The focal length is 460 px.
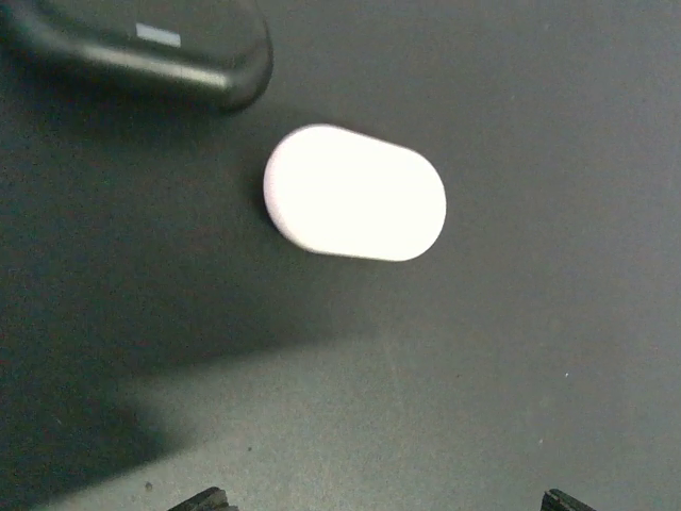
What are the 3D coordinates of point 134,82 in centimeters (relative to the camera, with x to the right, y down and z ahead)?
(-5.0, -4.3, 11.9)

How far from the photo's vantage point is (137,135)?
13.4cm

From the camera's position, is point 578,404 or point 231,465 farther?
point 578,404

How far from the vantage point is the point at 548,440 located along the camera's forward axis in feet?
0.70

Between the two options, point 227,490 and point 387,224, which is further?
point 387,224

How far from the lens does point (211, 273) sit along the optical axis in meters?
0.14

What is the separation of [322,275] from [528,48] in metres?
0.18

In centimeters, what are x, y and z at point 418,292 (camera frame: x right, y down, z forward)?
(3.1, 1.5, 18.2)

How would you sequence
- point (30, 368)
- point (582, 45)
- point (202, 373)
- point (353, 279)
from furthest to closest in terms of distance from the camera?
1. point (582, 45)
2. point (353, 279)
3. point (202, 373)
4. point (30, 368)

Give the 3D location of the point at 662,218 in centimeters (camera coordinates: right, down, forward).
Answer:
(23.3, -2.7, 31.2)

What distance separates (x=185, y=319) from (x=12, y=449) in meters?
0.05

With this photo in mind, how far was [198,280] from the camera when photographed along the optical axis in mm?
138

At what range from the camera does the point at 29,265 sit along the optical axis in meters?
0.12

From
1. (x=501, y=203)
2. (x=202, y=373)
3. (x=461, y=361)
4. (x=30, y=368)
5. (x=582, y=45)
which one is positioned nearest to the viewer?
(x=30, y=368)

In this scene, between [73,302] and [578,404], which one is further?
[578,404]

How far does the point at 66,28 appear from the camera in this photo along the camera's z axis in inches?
4.26

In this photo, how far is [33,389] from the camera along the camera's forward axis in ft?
0.38

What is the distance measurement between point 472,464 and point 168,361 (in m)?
0.13

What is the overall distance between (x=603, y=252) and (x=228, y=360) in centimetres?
22.9

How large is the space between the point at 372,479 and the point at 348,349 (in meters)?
0.05

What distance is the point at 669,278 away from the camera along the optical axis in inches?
12.16

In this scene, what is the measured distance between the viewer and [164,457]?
0.13m

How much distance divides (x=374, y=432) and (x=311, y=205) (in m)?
0.08
